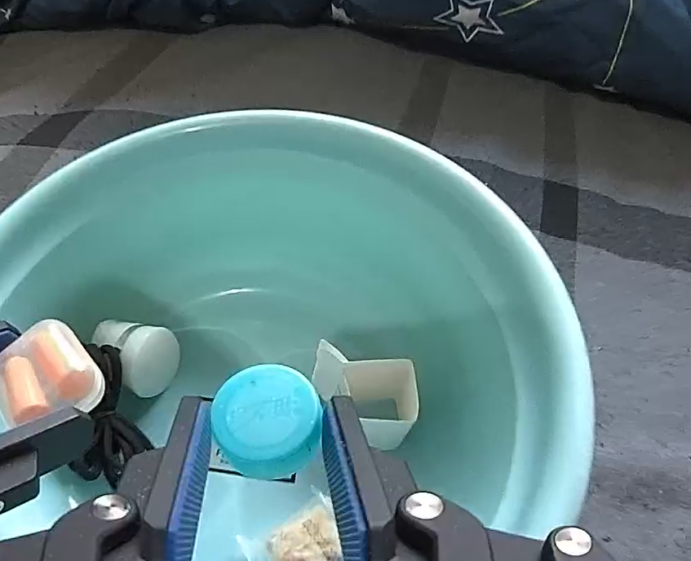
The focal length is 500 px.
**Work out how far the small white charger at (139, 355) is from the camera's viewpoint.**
22.8 cm

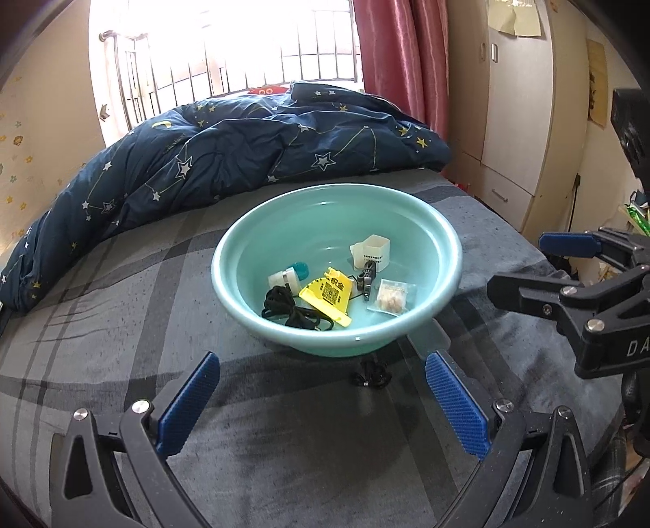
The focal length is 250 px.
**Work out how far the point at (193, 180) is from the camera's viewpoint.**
49.3 cm

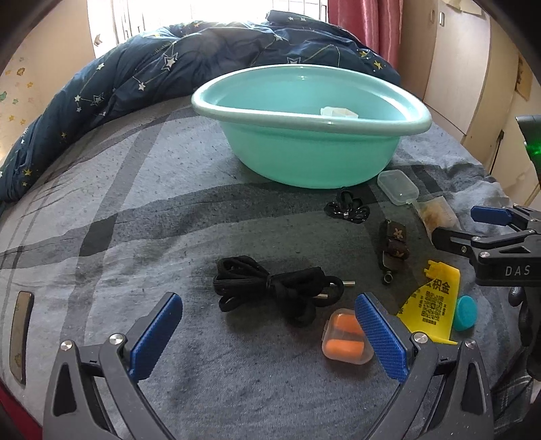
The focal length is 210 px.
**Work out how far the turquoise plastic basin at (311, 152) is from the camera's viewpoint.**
15.0 cm

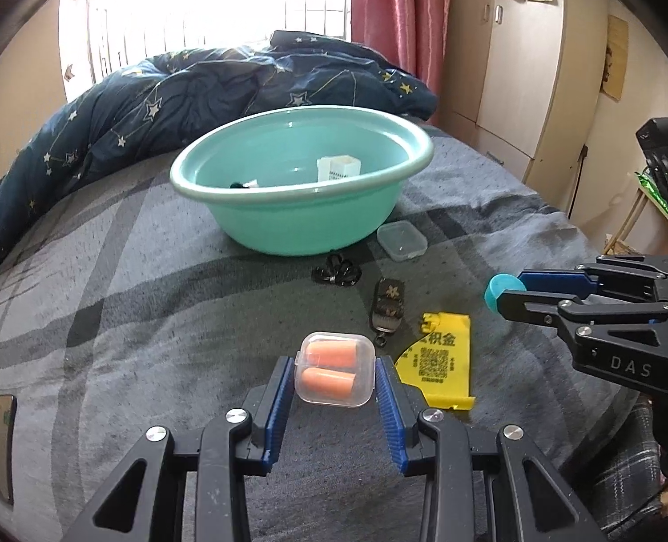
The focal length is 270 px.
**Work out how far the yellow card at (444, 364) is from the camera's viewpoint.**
17.2 cm

